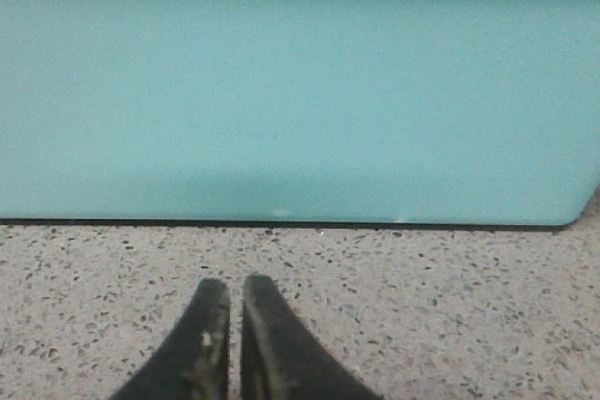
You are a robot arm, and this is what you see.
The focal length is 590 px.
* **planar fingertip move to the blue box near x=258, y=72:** Right: 0.3 in; up: 1.6 in
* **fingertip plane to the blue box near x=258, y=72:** 2.8 in
